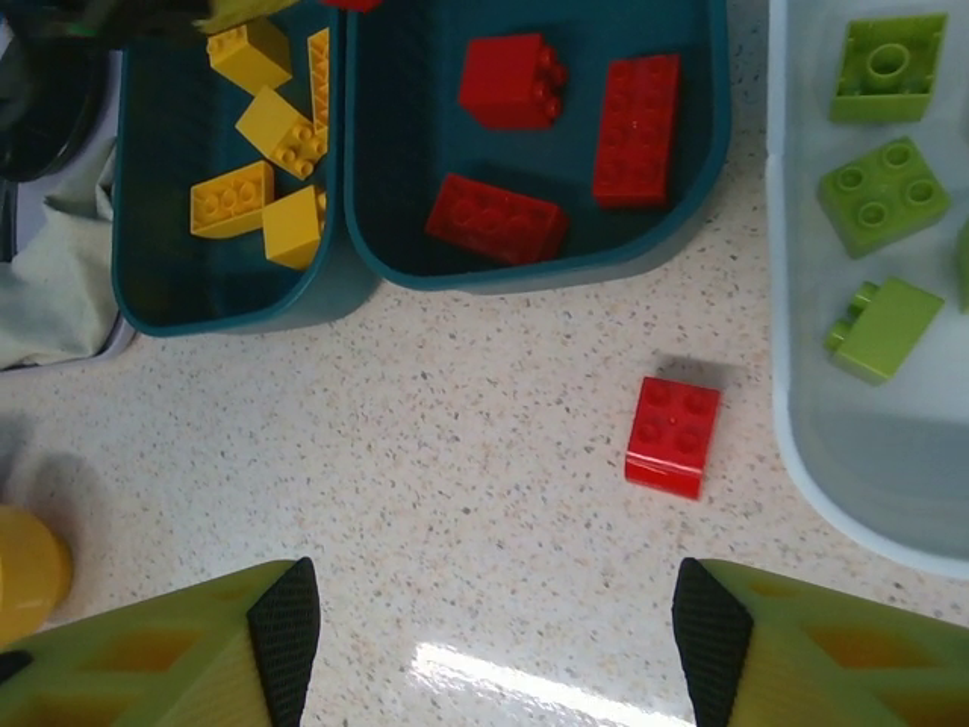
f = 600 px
A tight bounding box around the red lego located at <512, 79> must grow to also include the green brick located at <886, 196>. Which side edge has to be pushed outward, the left or right one?
A) left
B) right
Answer:
B) right
If the photo were a map with north at the top, would the red lego located at <512, 79> be south of the green brick located at <886, 196>?
A) no
B) yes
Answer:
A) no
If the image were cropped to keep only x < width / 2, would the green brick located at <886, 196> be cut out?
A) no
B) yes
Answer:
B) yes
